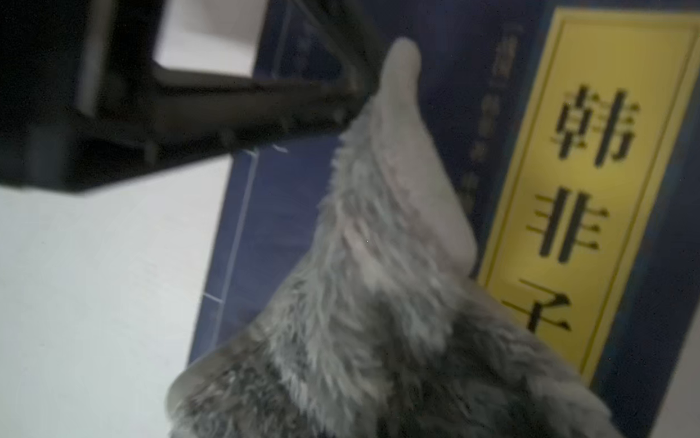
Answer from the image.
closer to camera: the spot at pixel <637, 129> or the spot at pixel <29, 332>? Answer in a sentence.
For the spot at pixel <637, 129> versus the spot at pixel <29, 332>, closer to the camera is the spot at pixel <637, 129>.
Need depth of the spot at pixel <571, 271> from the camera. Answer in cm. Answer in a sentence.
Seen from the camera, the spot at pixel <571, 271> lies at a depth of 10.1 cm.
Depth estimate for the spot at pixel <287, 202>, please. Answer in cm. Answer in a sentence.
Looking through the camera, the spot at pixel <287, 202> is about 12.9 cm away.
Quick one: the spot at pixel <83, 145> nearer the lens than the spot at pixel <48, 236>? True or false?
true
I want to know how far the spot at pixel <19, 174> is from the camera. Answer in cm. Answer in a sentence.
Relative to the camera, the spot at pixel <19, 174> sits at a depth of 6.5 cm.
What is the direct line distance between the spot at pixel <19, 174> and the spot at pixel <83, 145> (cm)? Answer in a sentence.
The distance of the spot at pixel <19, 174> from the spot at pixel <83, 145> is about 1.1 cm.
